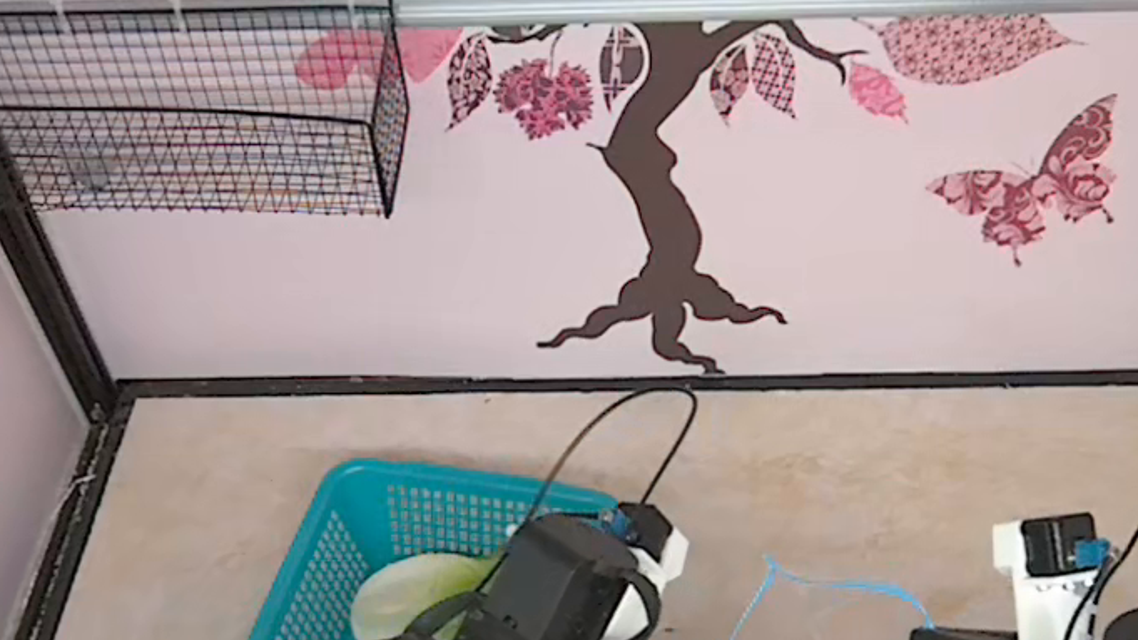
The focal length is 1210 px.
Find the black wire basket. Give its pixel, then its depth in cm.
(25, 81), 96.5 cm
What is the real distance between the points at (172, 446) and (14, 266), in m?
0.218
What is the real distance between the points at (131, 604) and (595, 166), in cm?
57.6
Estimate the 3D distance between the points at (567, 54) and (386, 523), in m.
0.427
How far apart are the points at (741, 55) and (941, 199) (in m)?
0.250
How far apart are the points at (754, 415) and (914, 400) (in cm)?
16.3
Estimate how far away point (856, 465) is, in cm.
117.5
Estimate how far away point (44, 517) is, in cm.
119.6
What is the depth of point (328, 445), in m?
1.209
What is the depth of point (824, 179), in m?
1.115
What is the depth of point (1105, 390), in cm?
123.9
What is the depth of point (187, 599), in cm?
109.0
